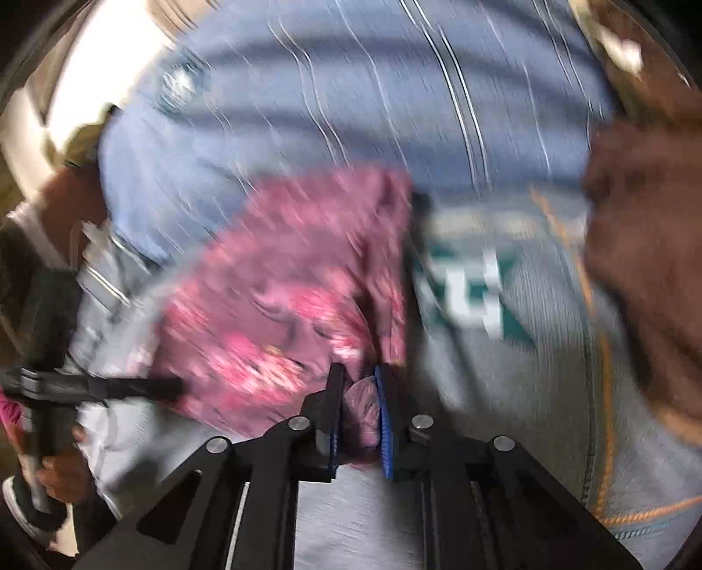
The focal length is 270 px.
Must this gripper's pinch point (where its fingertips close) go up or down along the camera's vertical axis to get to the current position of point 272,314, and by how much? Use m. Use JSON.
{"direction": "up", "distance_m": 0.027}

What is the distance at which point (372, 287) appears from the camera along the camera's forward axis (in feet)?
0.54

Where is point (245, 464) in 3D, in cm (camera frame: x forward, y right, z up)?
(6.4, -3.2, -4.8)

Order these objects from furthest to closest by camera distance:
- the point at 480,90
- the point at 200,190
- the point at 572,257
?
the point at 200,190 > the point at 480,90 > the point at 572,257

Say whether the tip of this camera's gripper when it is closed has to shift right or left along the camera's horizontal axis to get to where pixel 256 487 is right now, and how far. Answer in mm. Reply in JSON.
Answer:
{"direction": "left", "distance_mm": 25}

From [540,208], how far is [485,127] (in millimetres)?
99

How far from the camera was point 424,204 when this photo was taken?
25.8 centimetres

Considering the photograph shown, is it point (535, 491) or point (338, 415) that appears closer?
point (535, 491)

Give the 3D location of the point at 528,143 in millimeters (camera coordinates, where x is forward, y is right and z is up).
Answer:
(196, 177, 160)

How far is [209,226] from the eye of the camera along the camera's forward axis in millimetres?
421

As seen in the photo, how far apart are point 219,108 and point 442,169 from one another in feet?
1.07

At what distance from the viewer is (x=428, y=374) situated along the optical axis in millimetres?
137

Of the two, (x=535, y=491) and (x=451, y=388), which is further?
(x=451, y=388)

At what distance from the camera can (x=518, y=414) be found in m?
0.10

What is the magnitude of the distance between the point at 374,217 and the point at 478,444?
0.18m

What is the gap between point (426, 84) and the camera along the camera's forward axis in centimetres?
20.0

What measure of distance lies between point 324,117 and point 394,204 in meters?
0.15

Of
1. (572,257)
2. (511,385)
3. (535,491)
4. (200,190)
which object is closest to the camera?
(535,491)

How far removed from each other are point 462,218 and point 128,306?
0.67m

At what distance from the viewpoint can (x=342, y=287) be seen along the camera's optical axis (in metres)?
0.16

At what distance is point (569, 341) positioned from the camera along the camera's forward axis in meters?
0.11

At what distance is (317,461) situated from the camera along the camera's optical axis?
0.07 meters

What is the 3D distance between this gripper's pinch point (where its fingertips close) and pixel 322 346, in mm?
24

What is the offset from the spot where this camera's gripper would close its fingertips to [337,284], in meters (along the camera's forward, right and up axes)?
(0.034, -0.011, 0.046)

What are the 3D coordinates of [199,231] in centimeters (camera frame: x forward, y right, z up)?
(43.7, -29.1, 12.9)

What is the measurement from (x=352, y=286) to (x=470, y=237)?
0.355 feet

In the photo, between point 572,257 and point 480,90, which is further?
point 480,90
